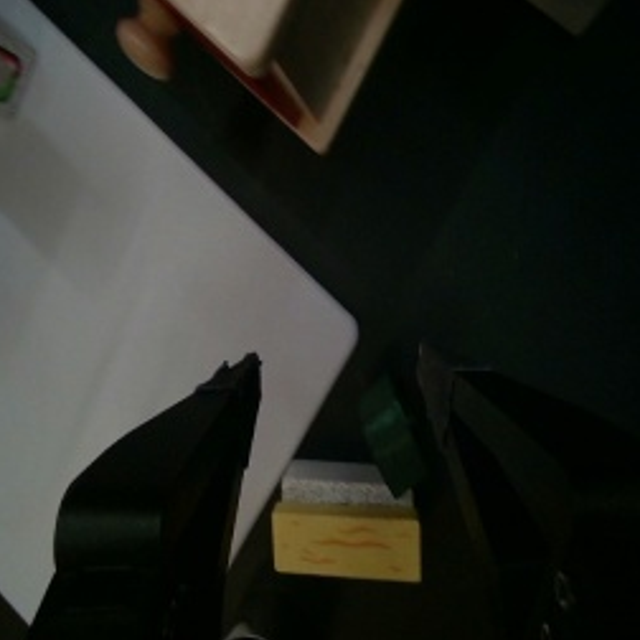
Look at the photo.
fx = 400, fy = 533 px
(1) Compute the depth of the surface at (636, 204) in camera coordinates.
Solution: approx. 0.168 m
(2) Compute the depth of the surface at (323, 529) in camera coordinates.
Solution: approx. 0.197 m
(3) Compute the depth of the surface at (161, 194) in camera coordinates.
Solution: approx. 0.214 m
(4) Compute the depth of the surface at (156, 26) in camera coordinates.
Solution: approx. 0.149 m
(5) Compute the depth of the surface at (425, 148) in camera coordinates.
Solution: approx. 0.183 m
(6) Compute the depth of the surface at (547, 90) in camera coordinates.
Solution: approx. 0.171 m
